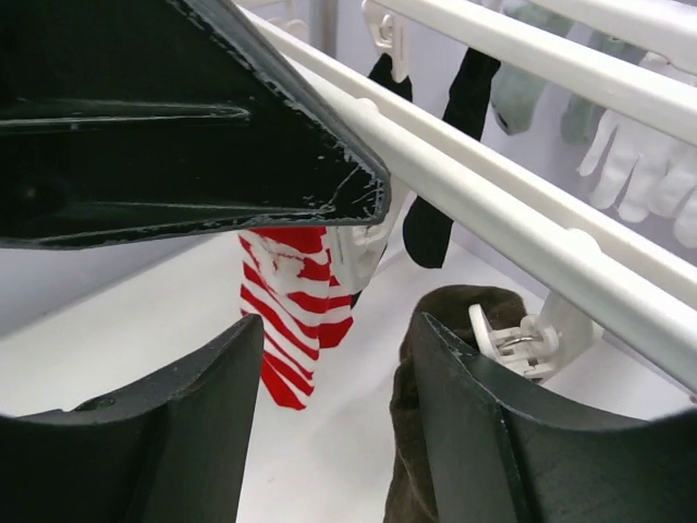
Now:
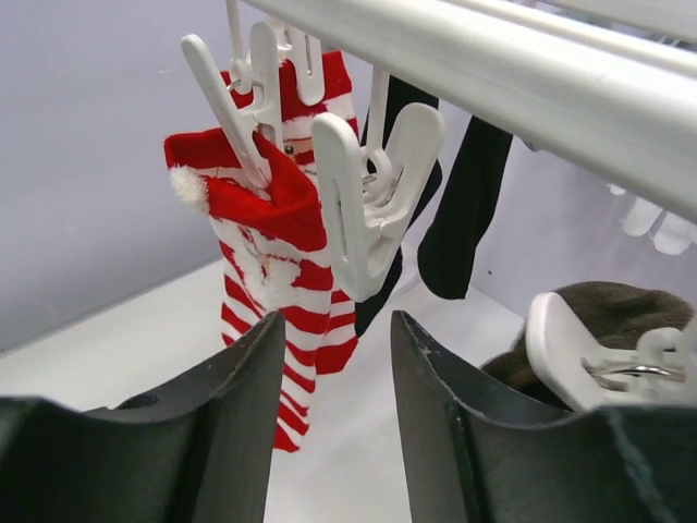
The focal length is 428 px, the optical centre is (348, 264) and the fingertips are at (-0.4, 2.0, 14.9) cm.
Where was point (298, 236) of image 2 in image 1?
[301, 243]
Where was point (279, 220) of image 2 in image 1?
[286, 231]
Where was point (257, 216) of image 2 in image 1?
[269, 227]
